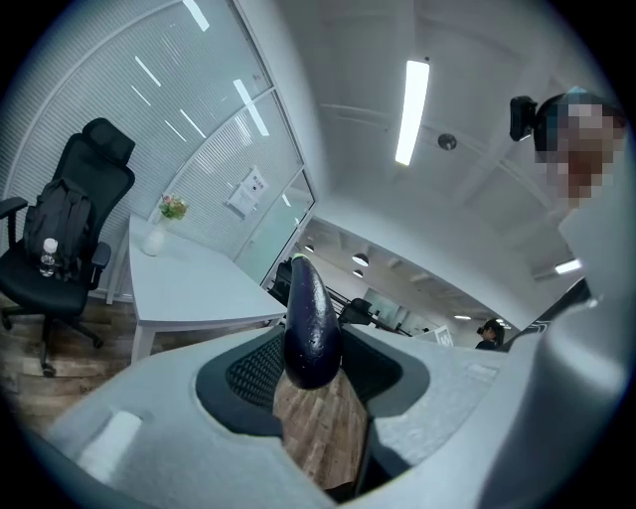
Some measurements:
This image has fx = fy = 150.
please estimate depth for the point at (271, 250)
252 centimeters
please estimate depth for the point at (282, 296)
226 centimeters
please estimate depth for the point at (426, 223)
256 centimeters
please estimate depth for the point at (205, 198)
112 centimeters
